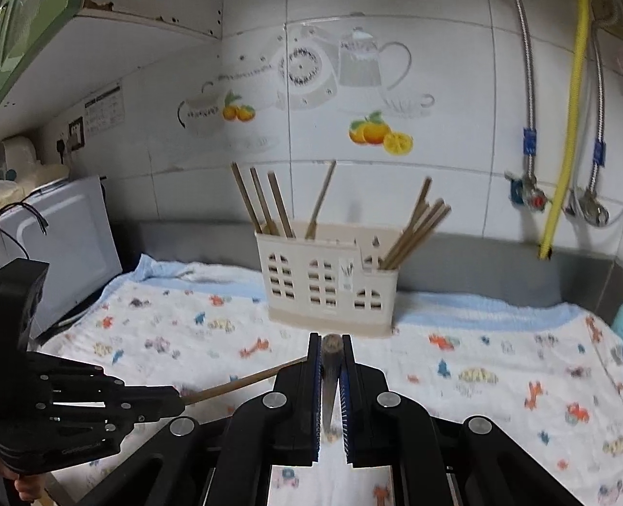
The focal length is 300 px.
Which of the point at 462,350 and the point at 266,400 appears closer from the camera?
the point at 266,400

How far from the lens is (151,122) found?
0.522 metres

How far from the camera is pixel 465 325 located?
40.8 centimetres

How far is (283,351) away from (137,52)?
0.565 m

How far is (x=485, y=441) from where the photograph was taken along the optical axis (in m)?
0.056

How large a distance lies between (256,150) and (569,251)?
592 mm

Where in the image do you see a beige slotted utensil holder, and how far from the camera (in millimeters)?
(329, 286), 391 millimeters

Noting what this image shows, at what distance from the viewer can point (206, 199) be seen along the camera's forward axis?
564 mm

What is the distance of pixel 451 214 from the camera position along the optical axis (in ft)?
1.464

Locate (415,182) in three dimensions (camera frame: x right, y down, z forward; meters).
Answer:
(0.164, -0.113, 0.444)

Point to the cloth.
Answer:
[472,375]

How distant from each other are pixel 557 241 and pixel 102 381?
64.9 cm

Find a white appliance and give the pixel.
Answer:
(61, 249)

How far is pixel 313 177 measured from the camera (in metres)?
0.488

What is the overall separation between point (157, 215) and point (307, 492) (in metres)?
0.618

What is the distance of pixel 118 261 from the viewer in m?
0.603

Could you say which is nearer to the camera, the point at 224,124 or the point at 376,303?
the point at 376,303

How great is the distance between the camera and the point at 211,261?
22.94 inches

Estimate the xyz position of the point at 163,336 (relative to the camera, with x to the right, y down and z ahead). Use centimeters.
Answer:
(-23.8, 13.0, 42.1)

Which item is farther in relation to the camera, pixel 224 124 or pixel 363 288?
pixel 224 124
